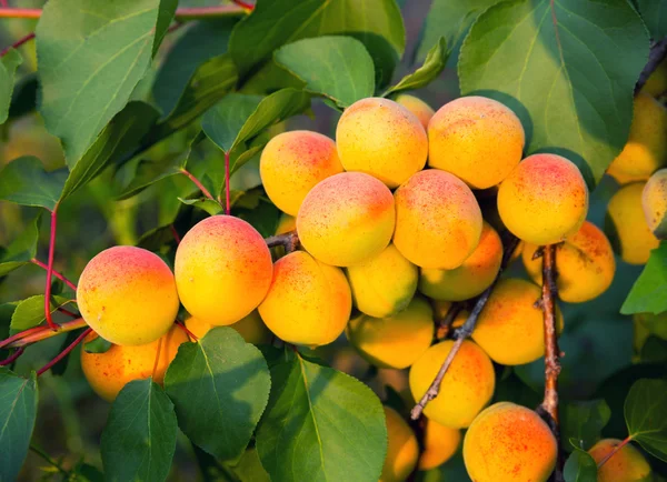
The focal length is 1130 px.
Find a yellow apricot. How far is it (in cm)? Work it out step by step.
Position in the image: (222, 270)
Edges: (216, 324), (229, 216)
Span in pixels = √((229 − 216)² + (324 − 216)²) = 109 px
Physical span ≈ 4.7 cm
Depth = focal length × physical span ÷ span in pixels = 1130 × 4.7 ÷ 109 = 48.7 cm
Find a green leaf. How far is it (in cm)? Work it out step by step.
Position in the image: (219, 391)
Edges: (216, 328), (222, 459)
Span in pixels = √((222 − 216)² + (459 − 328)²) = 131 px
Physical span ≈ 5.8 cm
Depth = focal length × physical span ÷ span in pixels = 1130 × 5.8 ÷ 131 = 50.0 cm
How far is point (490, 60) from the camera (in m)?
0.584
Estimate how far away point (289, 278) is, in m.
0.505
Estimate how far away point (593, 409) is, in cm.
61.4
